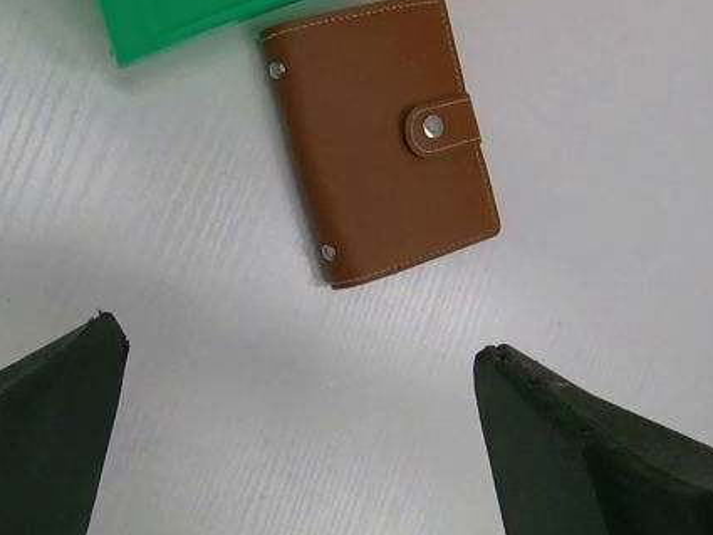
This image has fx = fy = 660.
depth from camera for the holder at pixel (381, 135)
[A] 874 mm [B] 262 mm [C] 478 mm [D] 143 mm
[B]
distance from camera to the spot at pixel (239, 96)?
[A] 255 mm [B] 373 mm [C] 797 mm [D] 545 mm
[A]
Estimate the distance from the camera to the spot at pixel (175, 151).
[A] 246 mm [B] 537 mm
[A]
